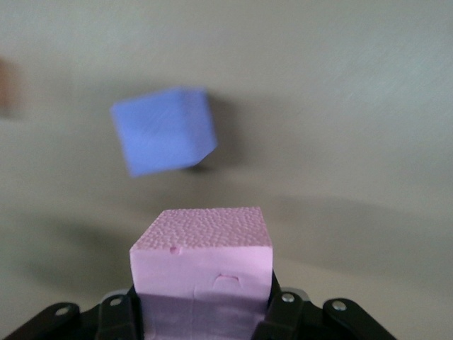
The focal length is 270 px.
Suppose a depth-based mist overlay is applied to the picture. Which of the purple block seen at 164,127 or the pink block seen at 202,261 would be hidden more by the mist?
A. the purple block
B. the pink block
=> A
To get the purple block seen at 164,127 sharp after focusing on the pink block seen at 202,261, would the focus have to move farther out?
A. no
B. yes
=> B
